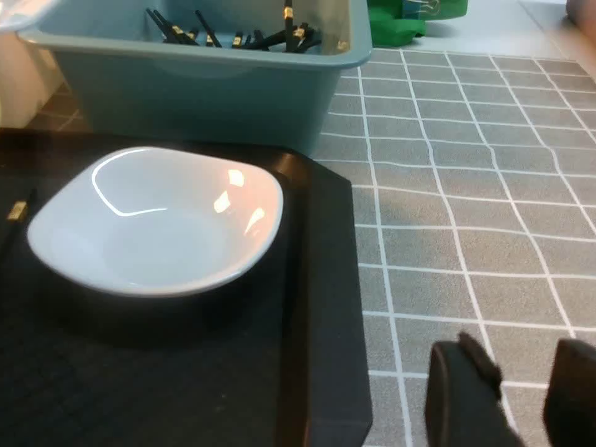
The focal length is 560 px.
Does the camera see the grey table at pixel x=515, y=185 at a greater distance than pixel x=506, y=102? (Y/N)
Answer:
N.
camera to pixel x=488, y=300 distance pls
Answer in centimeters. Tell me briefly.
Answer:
Seen from the camera, pixel x=488, y=300 lies at a depth of 34.2 centimeters.
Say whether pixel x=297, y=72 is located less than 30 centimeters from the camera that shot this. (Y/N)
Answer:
N.
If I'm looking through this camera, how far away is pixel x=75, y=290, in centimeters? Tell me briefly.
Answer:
From the viewpoint of this photo, pixel x=75, y=290 is 31.9 centimeters away.
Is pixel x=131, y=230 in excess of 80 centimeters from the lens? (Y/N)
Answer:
N.
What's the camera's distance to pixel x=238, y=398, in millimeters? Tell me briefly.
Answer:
Measured from the camera, pixel x=238, y=398 is 268 millimeters away.
